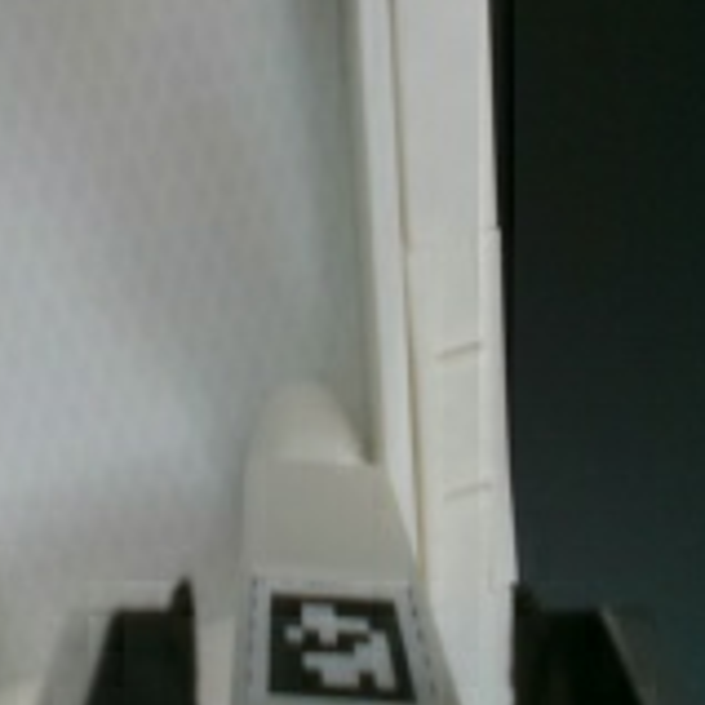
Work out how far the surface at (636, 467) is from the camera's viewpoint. 8.3 inches
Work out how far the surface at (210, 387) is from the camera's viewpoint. 7.2 inches
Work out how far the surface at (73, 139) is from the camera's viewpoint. 6.6 inches
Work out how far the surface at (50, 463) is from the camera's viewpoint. 7.1 inches
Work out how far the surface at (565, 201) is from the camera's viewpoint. 7.6 inches
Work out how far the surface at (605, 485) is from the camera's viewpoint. 8.3 inches
